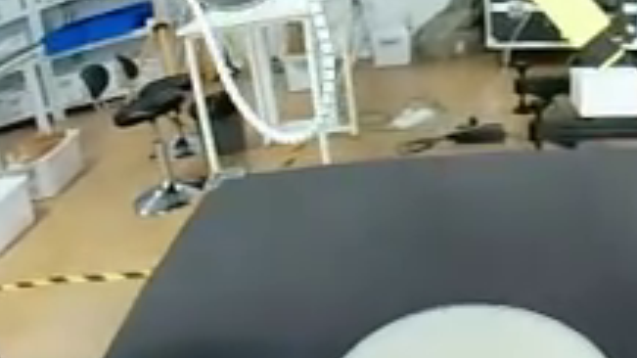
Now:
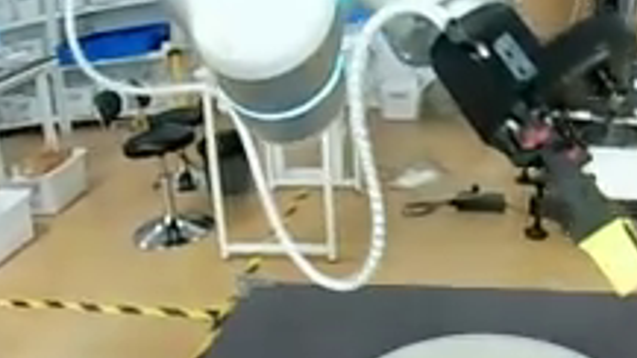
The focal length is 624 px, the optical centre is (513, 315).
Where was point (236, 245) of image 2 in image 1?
hidden
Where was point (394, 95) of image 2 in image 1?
[385, 42]
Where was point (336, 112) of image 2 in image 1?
out of view
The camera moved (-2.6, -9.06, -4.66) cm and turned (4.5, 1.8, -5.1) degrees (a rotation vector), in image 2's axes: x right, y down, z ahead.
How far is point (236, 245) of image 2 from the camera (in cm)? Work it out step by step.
Match in image 1: hidden, so can't triangulate
Depth by eye ≈ 214.6 cm
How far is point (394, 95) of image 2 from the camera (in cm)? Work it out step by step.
Match in image 1: (385, 42)
Lens distortion: too large to triangulate
Depth by eye ≈ 364.9 cm
